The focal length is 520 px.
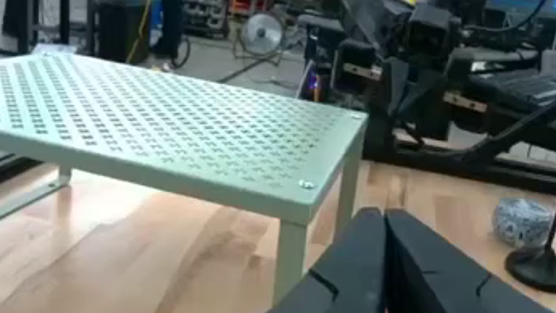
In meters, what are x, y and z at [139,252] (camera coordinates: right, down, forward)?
(-0.119, 0.084, 0.476)

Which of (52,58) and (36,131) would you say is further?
(52,58)

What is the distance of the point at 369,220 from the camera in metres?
0.097

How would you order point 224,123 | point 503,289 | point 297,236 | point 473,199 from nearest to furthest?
point 503,289, point 297,236, point 224,123, point 473,199

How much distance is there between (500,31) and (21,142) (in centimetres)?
47.9

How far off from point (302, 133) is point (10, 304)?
24.4 centimetres

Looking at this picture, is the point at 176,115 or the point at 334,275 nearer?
the point at 334,275

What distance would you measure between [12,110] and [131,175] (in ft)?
0.368

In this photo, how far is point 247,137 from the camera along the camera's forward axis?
1.206ft

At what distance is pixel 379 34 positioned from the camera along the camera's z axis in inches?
22.48

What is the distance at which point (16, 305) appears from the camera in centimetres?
40.0

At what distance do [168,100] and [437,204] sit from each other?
1.282 feet

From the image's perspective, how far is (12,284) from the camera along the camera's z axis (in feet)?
1.380

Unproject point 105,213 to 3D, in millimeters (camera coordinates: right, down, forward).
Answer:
(-166, 55, 531)

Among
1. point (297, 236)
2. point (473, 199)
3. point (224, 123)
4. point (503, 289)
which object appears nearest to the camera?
point (503, 289)

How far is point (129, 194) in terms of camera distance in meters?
0.571

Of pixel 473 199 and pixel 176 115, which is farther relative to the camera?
pixel 473 199

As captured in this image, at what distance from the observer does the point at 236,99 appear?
0.461 meters

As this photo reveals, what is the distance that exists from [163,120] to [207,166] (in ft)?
0.290

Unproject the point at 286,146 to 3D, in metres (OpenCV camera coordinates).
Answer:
(0.007, -0.007, 0.362)

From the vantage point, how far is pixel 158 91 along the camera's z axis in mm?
452

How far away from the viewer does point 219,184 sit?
0.963 ft

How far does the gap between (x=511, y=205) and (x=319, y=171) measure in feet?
1.253
